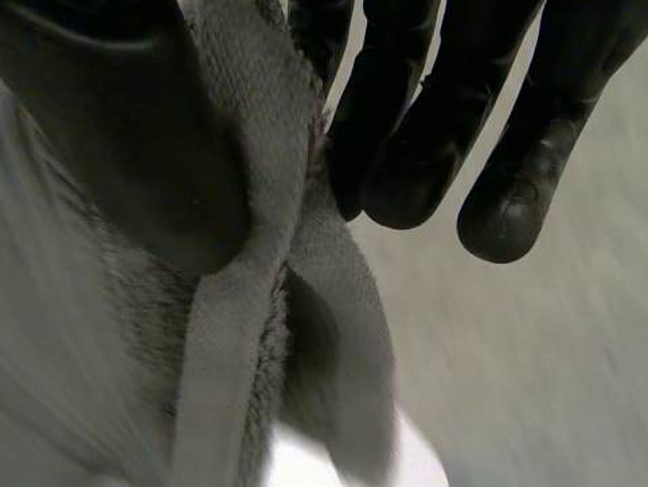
In camera coordinates, point (437, 237) has a depth of 55.0 centimetres.
In this image, the depth of point (484, 293) is roughly 54.8 centimetres.
The camera sees point (562, 296) at a depth of 52.6 centimetres.
The depth of point (420, 328) is 57.4 centimetres.
The range from the camera to point (457, 436) is 58.5 centimetres.
The distance from the camera to point (635, 327) is 51.2 centimetres.
Relative to the camera, point (518, 425) sits at a depth of 56.4 centimetres.
